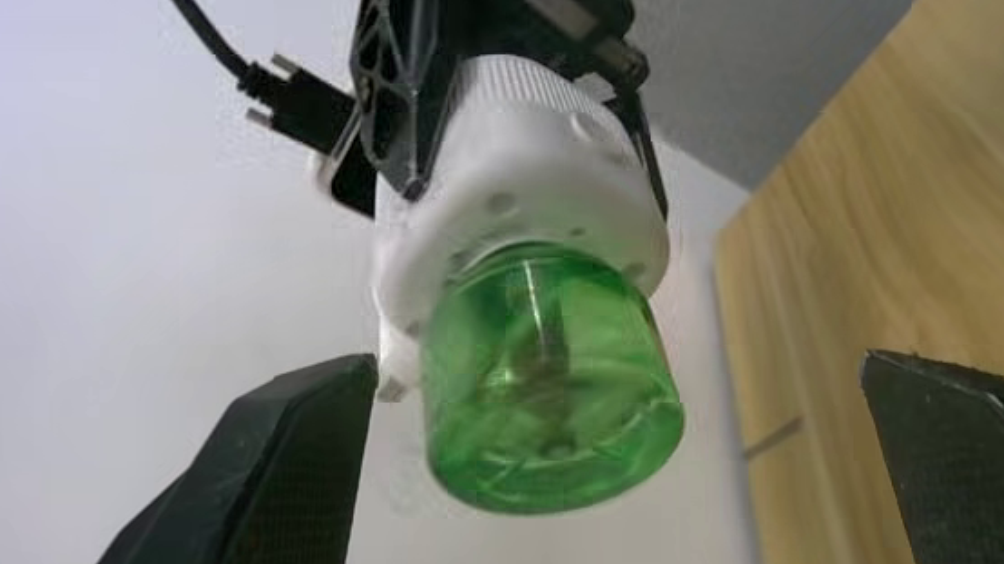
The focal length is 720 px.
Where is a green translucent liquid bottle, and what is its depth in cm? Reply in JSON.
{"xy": [550, 392], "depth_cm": 11.5}
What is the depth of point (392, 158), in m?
0.134
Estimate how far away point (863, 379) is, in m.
0.103
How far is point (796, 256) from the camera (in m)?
0.451
